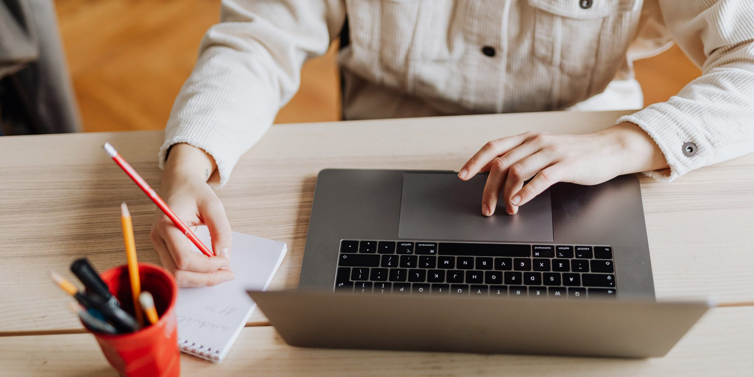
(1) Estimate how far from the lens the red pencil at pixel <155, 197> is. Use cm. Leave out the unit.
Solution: 71.2
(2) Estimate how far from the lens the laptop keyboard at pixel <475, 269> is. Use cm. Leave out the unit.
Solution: 74.4
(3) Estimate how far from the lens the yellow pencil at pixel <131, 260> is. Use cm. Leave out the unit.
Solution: 61.4
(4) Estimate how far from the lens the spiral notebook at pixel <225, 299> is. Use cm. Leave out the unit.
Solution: 75.5
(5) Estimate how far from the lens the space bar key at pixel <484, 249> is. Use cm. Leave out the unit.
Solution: 76.4
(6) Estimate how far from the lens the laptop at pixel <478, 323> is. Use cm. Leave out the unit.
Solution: 64.0
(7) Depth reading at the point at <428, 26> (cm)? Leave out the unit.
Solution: 104.3
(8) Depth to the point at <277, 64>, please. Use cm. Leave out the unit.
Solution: 102.7
